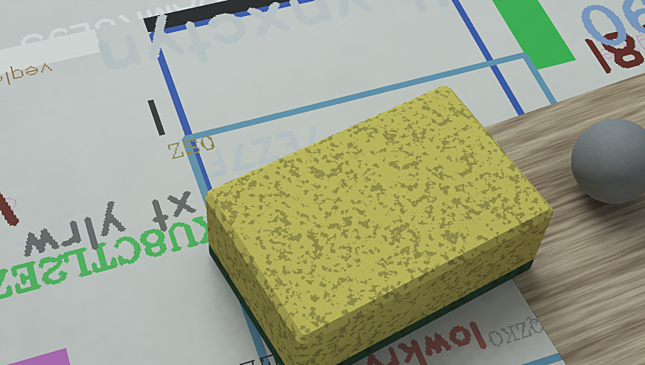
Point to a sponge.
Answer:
(374,231)

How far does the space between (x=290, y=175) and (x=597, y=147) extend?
112 mm

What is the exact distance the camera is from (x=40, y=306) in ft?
1.204

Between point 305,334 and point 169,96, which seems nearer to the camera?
point 305,334

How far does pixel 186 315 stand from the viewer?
0.368 m

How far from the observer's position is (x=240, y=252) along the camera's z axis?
1.122 feet

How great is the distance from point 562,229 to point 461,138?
58 mm

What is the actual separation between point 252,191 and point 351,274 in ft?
0.145

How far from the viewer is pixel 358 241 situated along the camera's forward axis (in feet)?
1.130

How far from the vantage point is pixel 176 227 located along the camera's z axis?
1.273ft

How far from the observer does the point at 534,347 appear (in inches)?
14.49

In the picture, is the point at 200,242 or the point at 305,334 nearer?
the point at 305,334

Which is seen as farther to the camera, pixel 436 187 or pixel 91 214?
pixel 91 214

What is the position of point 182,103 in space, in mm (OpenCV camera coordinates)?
(-55, -31, 421)

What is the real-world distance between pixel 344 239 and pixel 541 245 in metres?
0.086

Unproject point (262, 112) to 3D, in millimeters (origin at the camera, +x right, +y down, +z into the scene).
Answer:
(-24, -27, 420)

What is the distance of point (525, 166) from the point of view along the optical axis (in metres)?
0.411

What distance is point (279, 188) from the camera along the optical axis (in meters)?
0.354
